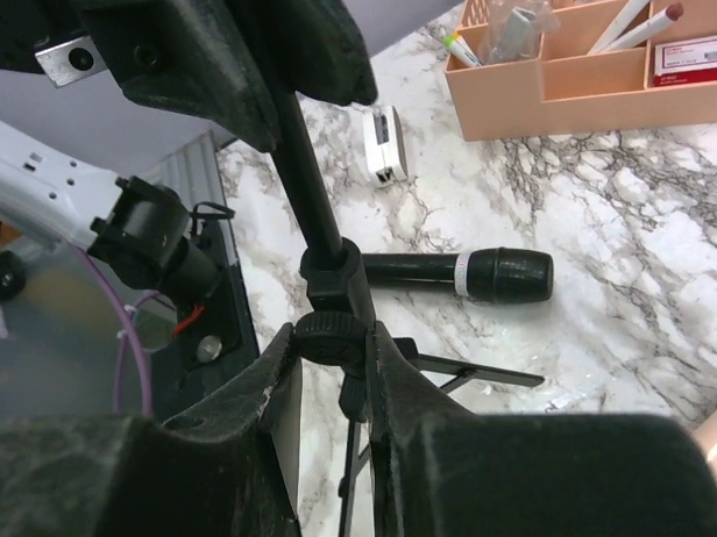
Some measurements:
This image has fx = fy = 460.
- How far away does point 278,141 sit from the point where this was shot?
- I'd estimate 0.08 metres.
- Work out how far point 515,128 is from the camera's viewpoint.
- Estimated at 0.45 metres.
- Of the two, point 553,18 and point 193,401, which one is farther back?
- That's point 193,401.
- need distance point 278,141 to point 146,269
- About 0.39 metres.
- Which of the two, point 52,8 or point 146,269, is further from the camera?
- point 146,269
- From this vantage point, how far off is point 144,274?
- The camera is 0.43 metres from point 144,274.
